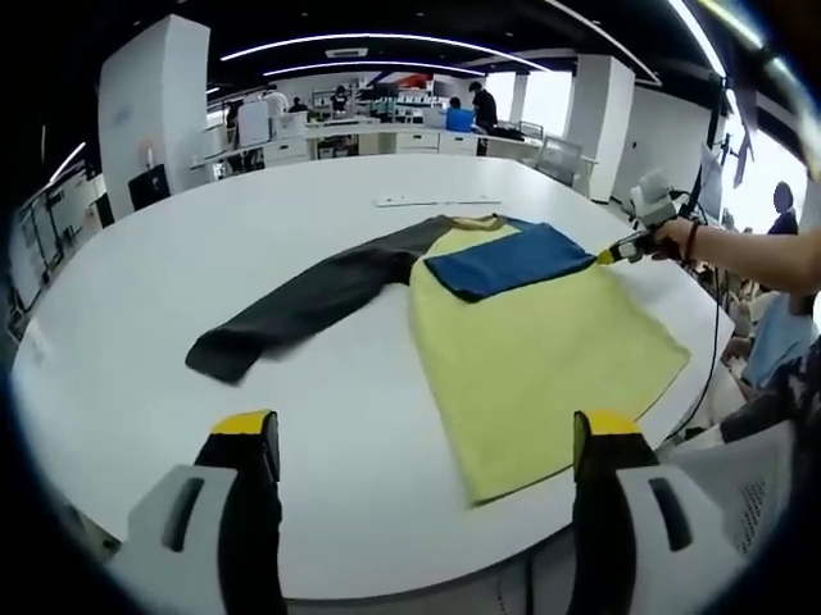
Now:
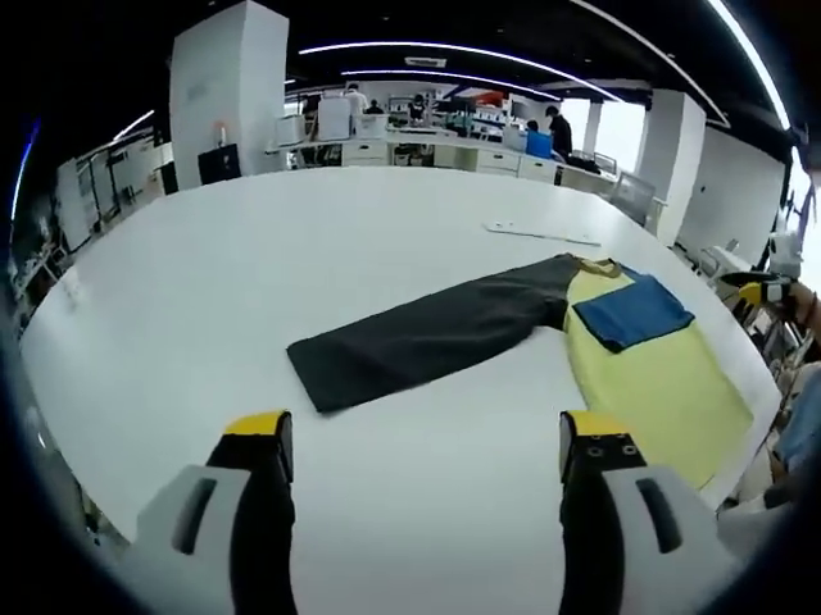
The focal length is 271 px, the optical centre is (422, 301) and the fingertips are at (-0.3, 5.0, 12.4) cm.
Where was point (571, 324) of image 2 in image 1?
[416, 279]
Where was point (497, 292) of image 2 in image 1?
[350, 260]
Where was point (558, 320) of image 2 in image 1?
[405, 277]
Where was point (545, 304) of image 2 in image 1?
[392, 263]
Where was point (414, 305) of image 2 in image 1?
[288, 285]
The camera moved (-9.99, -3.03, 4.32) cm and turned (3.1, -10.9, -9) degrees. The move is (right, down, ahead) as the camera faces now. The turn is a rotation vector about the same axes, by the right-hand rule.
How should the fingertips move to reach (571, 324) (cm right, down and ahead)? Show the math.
In image 1: (416, 279)
Lens distortion: too large to triangulate
Depth by eye ≈ 28.6 cm
Right of the camera ≈ 17.6 cm
Down from the camera ≈ 2.8 cm
Offset = (right, down, depth) − fingertips = (17.6, 2.8, 28.6) − (-0.3, 5.0, 12.4) = (17.9, -2.2, 16.2) cm
Would closing now pinch that exact spot? no
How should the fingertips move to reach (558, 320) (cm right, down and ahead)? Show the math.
In image 1: (405, 277)
Lens distortion: too large to triangulate
Depth by eye ≈ 29.7 cm
Right of the camera ≈ 16.4 cm
Down from the camera ≈ 2.4 cm
Offset = (right, down, depth) − fingertips = (16.4, 2.4, 29.7) − (-0.3, 5.0, 12.4) = (16.7, -2.6, 17.3) cm
Would closing now pinch that exact spot? no
